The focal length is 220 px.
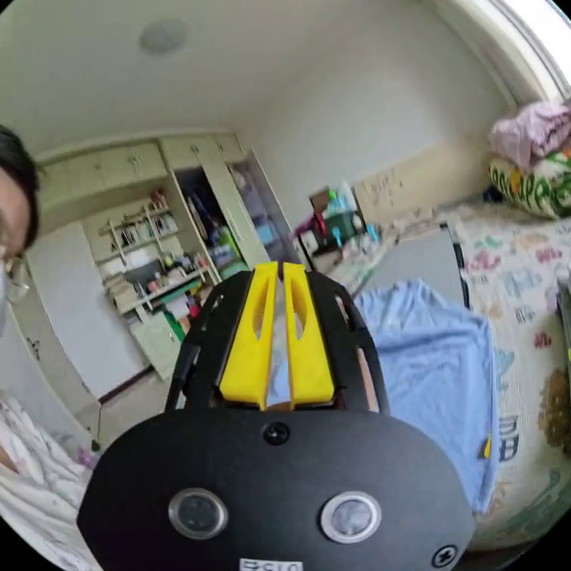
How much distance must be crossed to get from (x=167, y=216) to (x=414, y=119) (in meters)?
4.040

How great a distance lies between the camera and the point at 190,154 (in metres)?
3.044

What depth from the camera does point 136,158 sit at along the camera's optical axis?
8.242ft

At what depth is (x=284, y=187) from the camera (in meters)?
3.578

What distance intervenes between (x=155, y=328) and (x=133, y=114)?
10.432 ft

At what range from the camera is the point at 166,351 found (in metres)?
2.651

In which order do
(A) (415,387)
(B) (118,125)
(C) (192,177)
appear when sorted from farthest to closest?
(C) (192,177), (B) (118,125), (A) (415,387)

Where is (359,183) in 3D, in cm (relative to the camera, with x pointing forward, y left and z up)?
(275.2, -107.7, 142.6)

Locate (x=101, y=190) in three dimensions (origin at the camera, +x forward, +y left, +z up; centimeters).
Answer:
(217.9, 263.1, 130.9)

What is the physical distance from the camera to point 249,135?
3513mm

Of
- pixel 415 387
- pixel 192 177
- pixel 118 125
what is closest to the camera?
pixel 415 387

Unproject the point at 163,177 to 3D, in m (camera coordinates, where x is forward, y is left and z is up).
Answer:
(2.845, 1.967, 1.724)

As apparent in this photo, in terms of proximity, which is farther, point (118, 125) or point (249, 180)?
point (249, 180)

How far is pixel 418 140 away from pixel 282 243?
114.69 inches

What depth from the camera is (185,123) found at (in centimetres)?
283.2

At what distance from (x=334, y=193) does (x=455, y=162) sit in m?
1.713

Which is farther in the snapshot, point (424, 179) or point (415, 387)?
point (424, 179)

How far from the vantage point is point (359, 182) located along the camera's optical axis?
9.013 ft

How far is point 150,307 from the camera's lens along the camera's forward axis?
102.40 inches

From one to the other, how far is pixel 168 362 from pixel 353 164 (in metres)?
3.869

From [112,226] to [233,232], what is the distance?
2.036m

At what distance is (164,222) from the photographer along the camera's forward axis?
3.219m
